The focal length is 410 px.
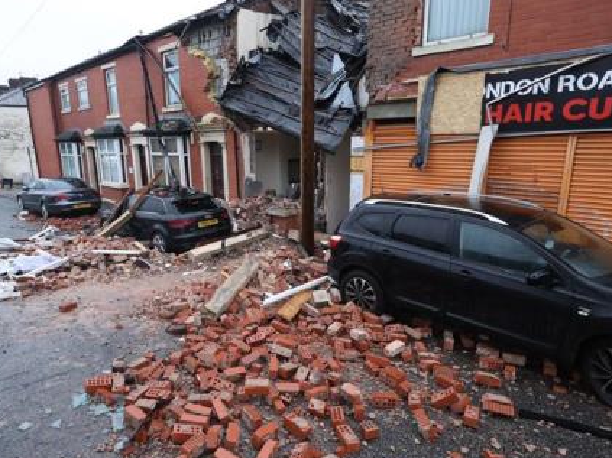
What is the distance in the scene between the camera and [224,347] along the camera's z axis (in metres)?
4.65

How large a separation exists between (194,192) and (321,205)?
3.50 meters

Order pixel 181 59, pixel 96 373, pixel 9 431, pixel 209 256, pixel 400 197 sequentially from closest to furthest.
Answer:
1. pixel 9 431
2. pixel 96 373
3. pixel 400 197
4. pixel 209 256
5. pixel 181 59

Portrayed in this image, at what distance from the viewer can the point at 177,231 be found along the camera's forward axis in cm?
895

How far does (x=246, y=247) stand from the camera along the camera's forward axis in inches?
365

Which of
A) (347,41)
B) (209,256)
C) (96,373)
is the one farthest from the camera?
(347,41)

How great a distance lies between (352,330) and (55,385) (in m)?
3.32

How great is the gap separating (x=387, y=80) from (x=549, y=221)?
14.0 ft

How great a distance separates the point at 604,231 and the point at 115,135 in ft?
54.3

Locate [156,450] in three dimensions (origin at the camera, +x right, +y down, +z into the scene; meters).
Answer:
(-1.20, 1.78, 3.20)

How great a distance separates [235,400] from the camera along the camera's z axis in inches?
150

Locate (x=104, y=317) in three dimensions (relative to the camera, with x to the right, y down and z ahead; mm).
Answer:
(-2932, 1284, 5716)

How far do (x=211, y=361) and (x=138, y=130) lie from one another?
1375cm

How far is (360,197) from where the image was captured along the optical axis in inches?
351

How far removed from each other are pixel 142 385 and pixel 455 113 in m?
6.30

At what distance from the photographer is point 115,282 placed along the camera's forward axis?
7405 mm

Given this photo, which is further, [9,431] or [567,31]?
[567,31]

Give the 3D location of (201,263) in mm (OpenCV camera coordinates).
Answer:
(-2199, 726, 8453)

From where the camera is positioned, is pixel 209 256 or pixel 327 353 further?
pixel 209 256

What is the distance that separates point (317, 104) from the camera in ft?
29.5

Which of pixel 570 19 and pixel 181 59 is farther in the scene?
pixel 181 59

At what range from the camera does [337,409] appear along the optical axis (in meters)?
3.70

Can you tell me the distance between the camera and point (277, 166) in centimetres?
1331
